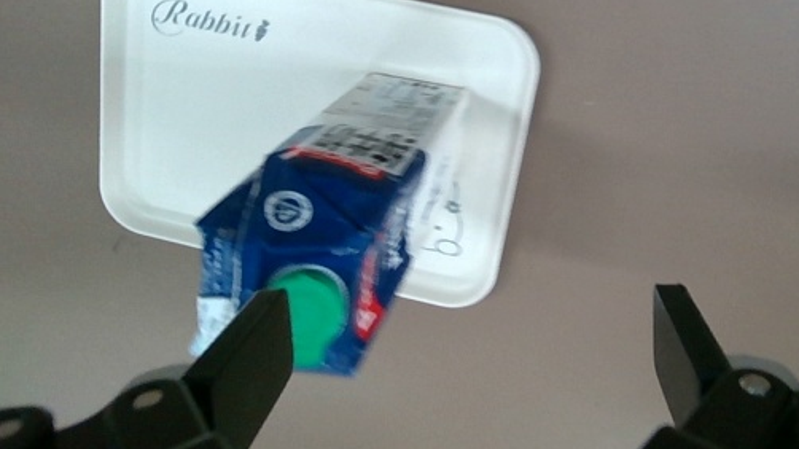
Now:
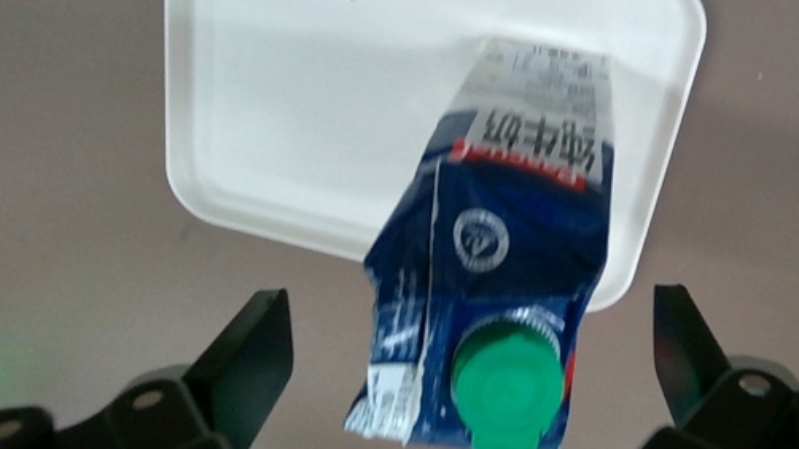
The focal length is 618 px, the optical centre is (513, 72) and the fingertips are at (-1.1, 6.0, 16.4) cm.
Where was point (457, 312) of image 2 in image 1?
[263, 259]
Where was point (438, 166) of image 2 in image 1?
[267, 160]
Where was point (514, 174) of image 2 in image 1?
[327, 166]
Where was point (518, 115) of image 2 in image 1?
[355, 129]
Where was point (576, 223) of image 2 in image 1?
[363, 200]
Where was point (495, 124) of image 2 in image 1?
[331, 134]
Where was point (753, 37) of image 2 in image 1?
[580, 72]
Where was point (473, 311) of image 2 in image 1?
[277, 259]
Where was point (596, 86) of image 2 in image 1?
[440, 110]
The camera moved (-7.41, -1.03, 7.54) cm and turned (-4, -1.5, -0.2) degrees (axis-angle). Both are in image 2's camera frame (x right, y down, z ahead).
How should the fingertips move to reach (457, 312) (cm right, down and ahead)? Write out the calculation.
In image 1: (263, 259)
Lens distortion: small
With the camera's turn undone = (263, 259) rotated by (4, 1.5, 0.2) degrees = (285, 210)
Disparity in x = 285 − 457 = -172 px
Pixels from centre = 285 − 513 = -228 px
Depth = (focal length × move right − pixels from centre × move ahead) / disparity = (618 × (-7.41) − (-228) × 7.54) / (-172) = (-4579.38 − (-1719.12)) / (-172) = -2860.26 / (-172) = 16.6 cm
Right of the camera = (x − centre x) × depth / focal length = (457 − 513) × 16.6 / 618 = -1.5 cm
Down from the camera = (y − centre y) × depth / focal length = (312 − 72) × 16.6 / 618 = 6.4 cm
Offset = (right, down, depth) − fingertips = (-1.5, 6.4, 16.6) − (-1.1, 6.0, 16.4) = (-0.4, 0.4, 0.2) cm
Is that point where the fingertips would close? yes
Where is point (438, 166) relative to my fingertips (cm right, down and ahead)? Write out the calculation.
In image 1: (267, 160)
Lens distortion: small
With the camera's turn undone = (267, 160) rotated by (4, 1.5, 0.2) degrees = (287, 115)
Disparity in x = 287 − 438 = -151 px
Pixels from centre = 287 − 513 = -226 px
Depth = (focal length × move right − pixels from centre × move ahead) / disparity = (618 × (-7.41) − (-226) × 7.54) / (-151) = (-4579.38 − (-1704.04)) / (-151) = -2875.34 / (-151) = 19.0 cm
Right of the camera = (x − centre x) × depth / focal length = (438 − 513) × 19.0 / 618 = -2.3 cm
Down from the camera = (y − centre y) × depth / focal length = (166 − 72) × 19.0 / 618 = 2.9 cm
Offset = (right, down, depth) − fingertips = (-2.3, 2.9, 19.0) − (-1.1, 6.0, 16.4) = (-1.2, -3.1, 2.6) cm
Is that point where the fingertips would close? no
